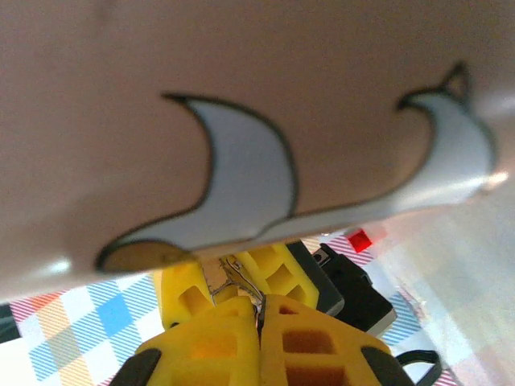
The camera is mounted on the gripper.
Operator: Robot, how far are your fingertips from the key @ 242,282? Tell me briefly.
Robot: The Euclidean distance from the gripper fingertips to the key @ 242,282 is 1.8 cm.
